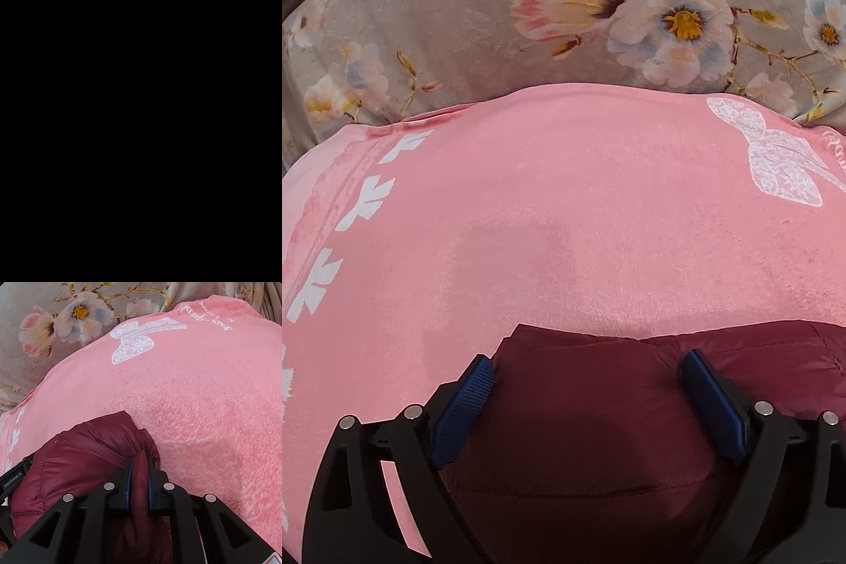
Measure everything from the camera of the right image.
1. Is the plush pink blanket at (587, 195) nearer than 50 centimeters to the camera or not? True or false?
True
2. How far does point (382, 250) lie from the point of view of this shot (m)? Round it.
0.24
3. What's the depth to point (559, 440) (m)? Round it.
0.10
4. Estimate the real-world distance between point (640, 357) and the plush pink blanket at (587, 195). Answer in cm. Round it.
15
